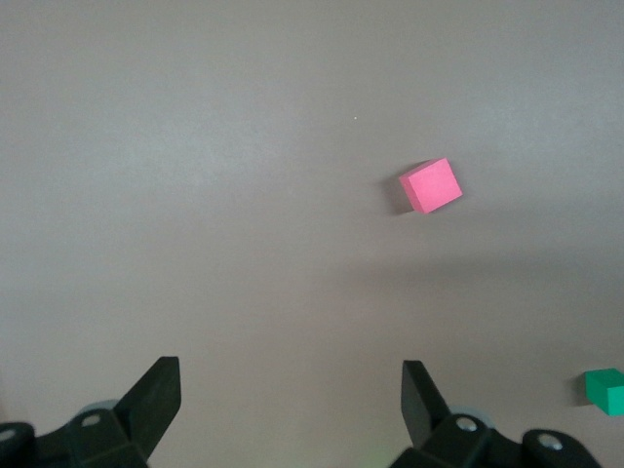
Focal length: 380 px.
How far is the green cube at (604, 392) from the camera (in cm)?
61.8
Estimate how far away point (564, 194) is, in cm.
59.1
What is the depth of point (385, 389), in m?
0.646
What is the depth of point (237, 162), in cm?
58.9
